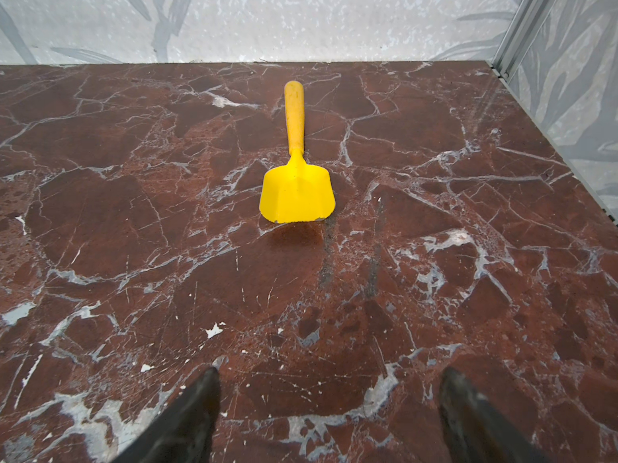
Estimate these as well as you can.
the yellow toy shovel near x=298, y=195 distance (gripper tips) (centimeters): 19.5
